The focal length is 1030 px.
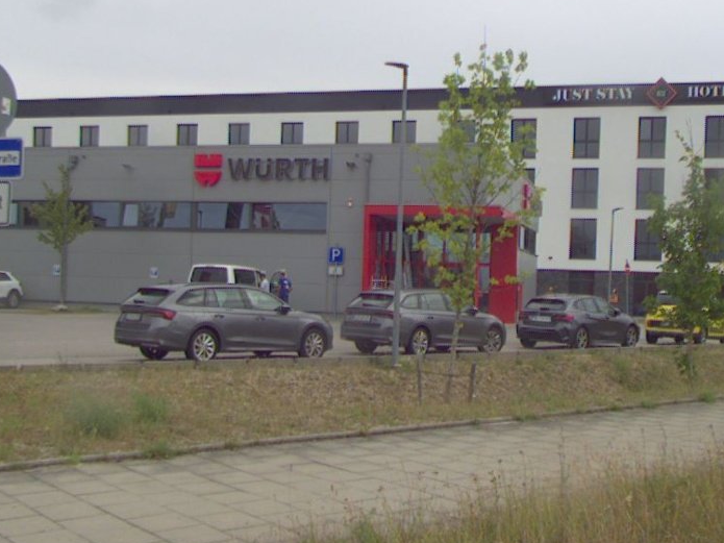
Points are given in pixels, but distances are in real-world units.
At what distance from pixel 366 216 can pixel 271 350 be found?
1840cm

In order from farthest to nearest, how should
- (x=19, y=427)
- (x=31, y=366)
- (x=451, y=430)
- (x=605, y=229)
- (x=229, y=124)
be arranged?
1. (x=229, y=124)
2. (x=605, y=229)
3. (x=31, y=366)
4. (x=451, y=430)
5. (x=19, y=427)

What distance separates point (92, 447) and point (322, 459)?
5.86 feet

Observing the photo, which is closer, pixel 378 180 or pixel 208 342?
pixel 208 342

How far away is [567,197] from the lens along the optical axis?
67.7 metres

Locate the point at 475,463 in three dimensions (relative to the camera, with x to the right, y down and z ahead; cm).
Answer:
(88, 143, 801)

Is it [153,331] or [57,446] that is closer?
[57,446]

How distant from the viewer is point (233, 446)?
825cm

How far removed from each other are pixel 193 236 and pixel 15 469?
36000mm

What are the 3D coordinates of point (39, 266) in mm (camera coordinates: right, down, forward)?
(-14030, -199, 44722)

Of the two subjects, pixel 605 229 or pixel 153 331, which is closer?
pixel 153 331

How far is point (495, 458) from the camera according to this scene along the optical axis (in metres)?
8.23

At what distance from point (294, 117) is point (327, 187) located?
3316cm

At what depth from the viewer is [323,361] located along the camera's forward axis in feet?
66.8

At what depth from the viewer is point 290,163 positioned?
41.5 metres

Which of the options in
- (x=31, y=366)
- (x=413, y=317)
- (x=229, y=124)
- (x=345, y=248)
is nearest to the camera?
(x=31, y=366)

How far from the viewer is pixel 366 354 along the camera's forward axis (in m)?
21.1

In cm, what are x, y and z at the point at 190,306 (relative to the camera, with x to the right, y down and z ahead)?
(-313, 62, 1880)

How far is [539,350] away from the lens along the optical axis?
82.3 ft

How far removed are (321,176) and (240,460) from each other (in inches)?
1325

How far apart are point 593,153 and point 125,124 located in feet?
112

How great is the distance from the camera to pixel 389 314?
22.2m

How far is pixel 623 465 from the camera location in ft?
26.5
